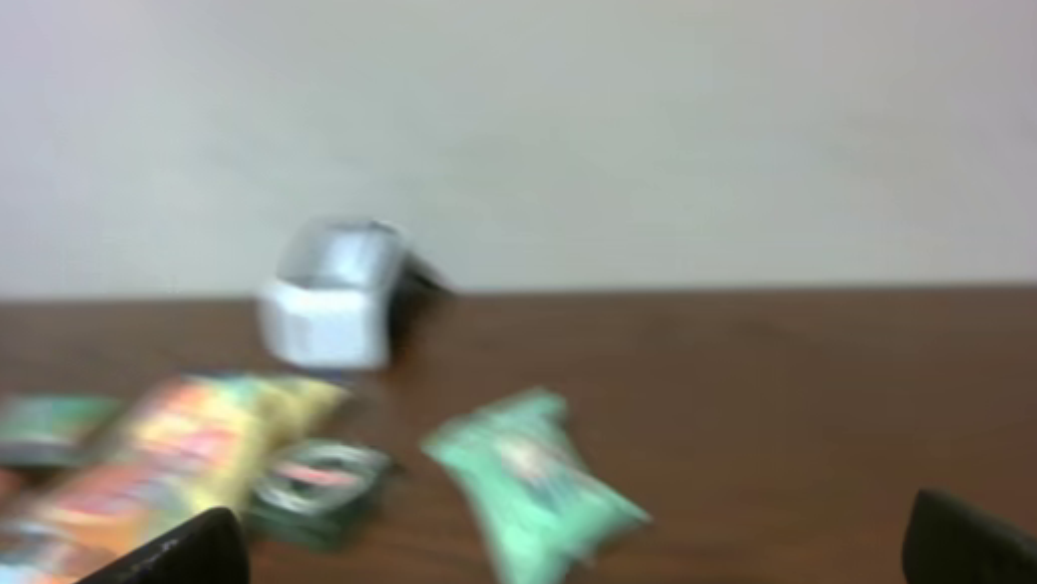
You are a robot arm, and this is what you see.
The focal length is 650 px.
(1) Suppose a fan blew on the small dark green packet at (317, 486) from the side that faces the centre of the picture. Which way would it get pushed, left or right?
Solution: Left
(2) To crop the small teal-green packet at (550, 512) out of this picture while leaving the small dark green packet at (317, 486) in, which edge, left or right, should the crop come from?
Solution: Right
